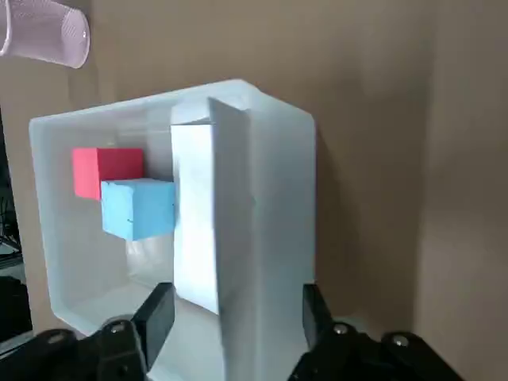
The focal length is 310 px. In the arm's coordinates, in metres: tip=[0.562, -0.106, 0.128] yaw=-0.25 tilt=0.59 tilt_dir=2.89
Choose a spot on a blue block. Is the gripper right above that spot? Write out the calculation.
Blue block: at (139, 208)
Spot straight below the gripper: (333, 236)
Error right in the image ≈ -0.199 m
Error up in the image ≈ 0.014 m
Image right, in the arm's axes = (cos(yaw), sin(yaw)) = (cos(-0.25), sin(-0.25)) = (0.969, -0.247)
Image up, in the arm's axes = (-sin(yaw), cos(yaw)) = (0.247, 0.969)
Move = error right × image right + error up × image up = -0.199 × (0.969, -0.247) + 0.014 × (0.247, 0.969) = (-0.189, 0.063) m
Target = tip + move = (0.562, -0.106) + (-0.189, 0.063) = (0.373, -0.043) m
Distance to move = √((-0.189)² + 0.063²) = 0.199 m
Lined up (within 0.02 m)? 0.199 ≥ 0.02, so no
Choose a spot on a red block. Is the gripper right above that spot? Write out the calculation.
Red block: at (107, 168)
Spot straight below the gripper: (333, 236)
Error right in the image ≈ -0.259 m
Error up in the image ≈ 0.057 m
Image right, in the arm's axes = (cos(yaw), sin(yaw)) = (cos(-0.25), sin(-0.25)) = (0.969, -0.247)
Image up, in the arm's axes = (-sin(yaw), cos(yaw)) = (0.247, 0.969)
Move = error right × image right + error up × image up = -0.259 × (0.969, -0.247) + 0.057 × (0.247, 0.969) = (-0.237, 0.119) m
Target = tip + move = (0.562, -0.106) + (-0.237, 0.119) = (0.325, 0.013) m
Distance to move = √((-0.237)² + 0.119²) = 0.265 m
Lined up (within 0.02 m)? 0.265 ≥ 0.02, so no
